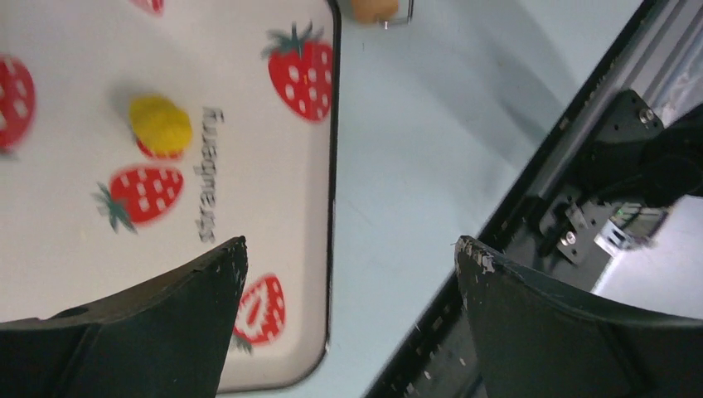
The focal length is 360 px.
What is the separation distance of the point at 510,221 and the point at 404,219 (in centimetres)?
12.1

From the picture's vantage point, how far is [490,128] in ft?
1.186

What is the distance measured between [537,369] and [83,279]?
31.2cm

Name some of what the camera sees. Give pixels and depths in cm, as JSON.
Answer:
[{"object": "tray", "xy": [249, 83], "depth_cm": 30.0}]

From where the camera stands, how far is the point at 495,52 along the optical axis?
362 mm

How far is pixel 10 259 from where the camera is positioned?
0.257 metres

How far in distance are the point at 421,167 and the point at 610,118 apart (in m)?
0.227

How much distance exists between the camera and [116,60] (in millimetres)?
274

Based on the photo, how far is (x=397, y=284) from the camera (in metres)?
0.336

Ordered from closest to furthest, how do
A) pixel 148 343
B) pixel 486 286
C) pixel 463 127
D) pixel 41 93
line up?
pixel 148 343
pixel 486 286
pixel 41 93
pixel 463 127

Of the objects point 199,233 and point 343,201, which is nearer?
point 199,233

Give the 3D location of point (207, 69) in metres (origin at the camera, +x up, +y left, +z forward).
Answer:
(0.107, 0.120, 0.291)

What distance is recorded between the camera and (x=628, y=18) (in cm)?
40.5

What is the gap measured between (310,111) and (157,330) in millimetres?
255

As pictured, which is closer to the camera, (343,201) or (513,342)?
(513,342)

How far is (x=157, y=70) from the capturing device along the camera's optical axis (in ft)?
0.923

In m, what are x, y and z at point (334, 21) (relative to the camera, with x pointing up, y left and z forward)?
(0.159, 0.017, 0.316)

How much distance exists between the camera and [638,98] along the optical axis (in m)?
0.396
